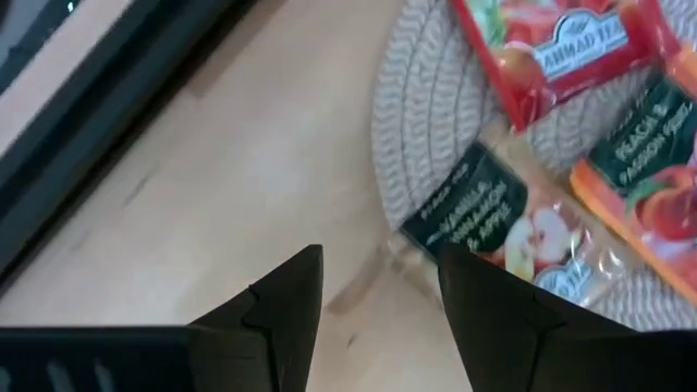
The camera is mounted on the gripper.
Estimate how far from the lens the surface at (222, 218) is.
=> 129 mm.
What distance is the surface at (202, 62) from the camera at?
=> 123 mm.
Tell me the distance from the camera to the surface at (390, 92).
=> 119 mm.
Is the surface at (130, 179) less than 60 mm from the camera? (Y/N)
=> N.
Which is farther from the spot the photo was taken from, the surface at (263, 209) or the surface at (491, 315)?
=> The surface at (263, 209).
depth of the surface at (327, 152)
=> 127 mm.
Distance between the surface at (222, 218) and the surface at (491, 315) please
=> 96 mm.
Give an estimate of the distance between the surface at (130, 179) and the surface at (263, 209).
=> 49 mm.
